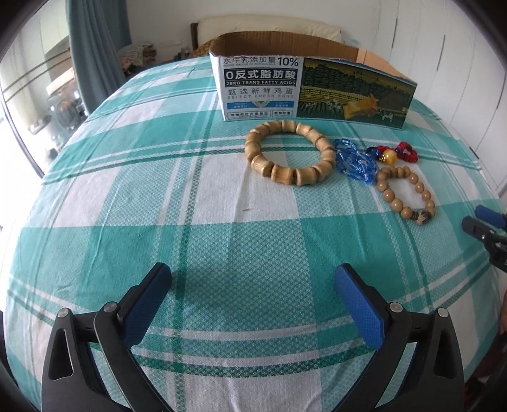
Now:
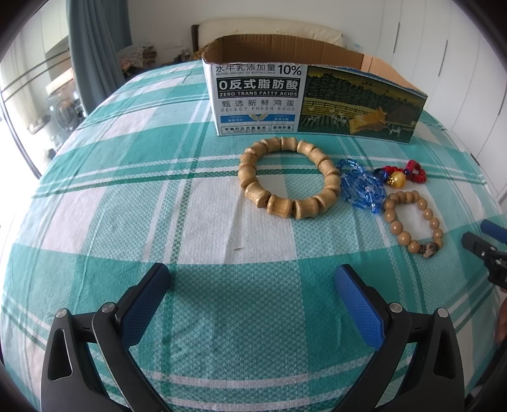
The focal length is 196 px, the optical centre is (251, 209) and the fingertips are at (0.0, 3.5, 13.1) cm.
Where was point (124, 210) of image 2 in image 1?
[139, 184]
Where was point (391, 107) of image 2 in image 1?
[381, 94]
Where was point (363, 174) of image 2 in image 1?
[356, 151]
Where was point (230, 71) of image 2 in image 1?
[236, 63]
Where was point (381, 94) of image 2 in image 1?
[371, 83]
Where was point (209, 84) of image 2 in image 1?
[217, 75]
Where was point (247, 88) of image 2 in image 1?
[251, 78]
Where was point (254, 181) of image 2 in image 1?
[259, 154]
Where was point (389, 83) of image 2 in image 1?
[378, 72]
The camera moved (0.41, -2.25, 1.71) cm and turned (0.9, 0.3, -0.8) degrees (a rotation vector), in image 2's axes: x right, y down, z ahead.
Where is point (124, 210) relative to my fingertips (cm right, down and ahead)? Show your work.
Same point in image 1: (139, 184)
Lens distortion: too large to triangulate
Estimated depth ≈ 13.8 cm
Right of the camera ≈ -10.6 cm
Down from the camera ≈ 0.1 cm
Offset = (right, down, depth) − fingertips = (-10.6, 0.1, 13.8) − (0.0, 3.5, 13.1) = (-10.6, -3.4, 0.7) cm
Between the fingers? no
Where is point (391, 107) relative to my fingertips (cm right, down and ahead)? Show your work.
Same point in image 1: (381, 94)
Lens distortion: too large to triangulate
Estimated depth ≈ 16.4 cm
Right of the camera ≈ 16.5 cm
Down from the camera ≈ -12.0 cm
Offset = (right, down, depth) − fingertips = (16.5, -12.0, 16.4) − (0.0, 3.5, 13.1) = (16.5, -15.5, 3.3) cm
Between the fingers? no
